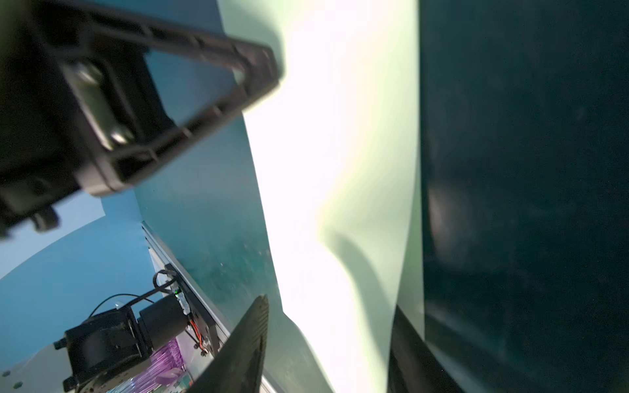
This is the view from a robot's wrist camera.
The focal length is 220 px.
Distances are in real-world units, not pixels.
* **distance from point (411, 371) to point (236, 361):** 0.05 m.
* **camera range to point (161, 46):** 0.08 m.
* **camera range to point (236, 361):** 0.07 m.
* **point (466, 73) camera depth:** 0.06 m.
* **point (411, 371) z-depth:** 0.07 m.
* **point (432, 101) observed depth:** 0.07 m.
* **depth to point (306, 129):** 0.10 m.
